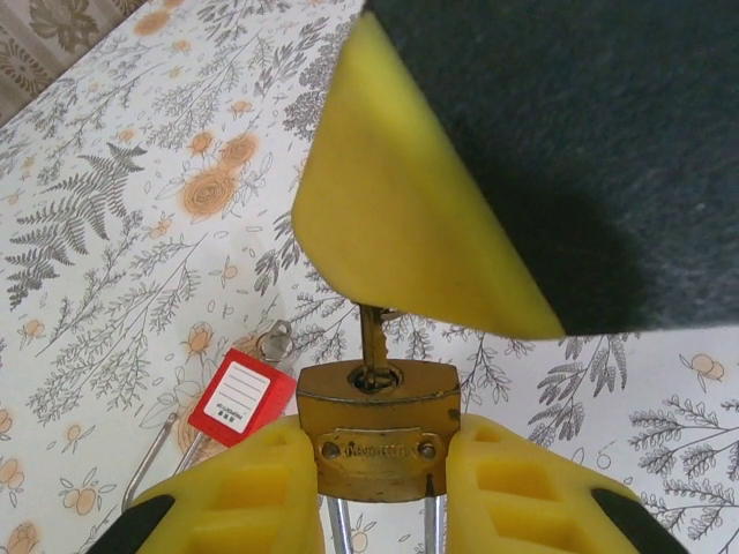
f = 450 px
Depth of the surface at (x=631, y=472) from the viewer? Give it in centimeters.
Around 20.1cm.
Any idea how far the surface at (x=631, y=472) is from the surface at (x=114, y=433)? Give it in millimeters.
Around 275mm.
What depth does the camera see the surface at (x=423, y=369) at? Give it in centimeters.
Around 9.1cm.
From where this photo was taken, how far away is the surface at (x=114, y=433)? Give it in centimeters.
Around 26.1cm.
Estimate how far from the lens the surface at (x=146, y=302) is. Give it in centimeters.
Around 30.1cm.
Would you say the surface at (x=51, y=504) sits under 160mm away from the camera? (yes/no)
No.
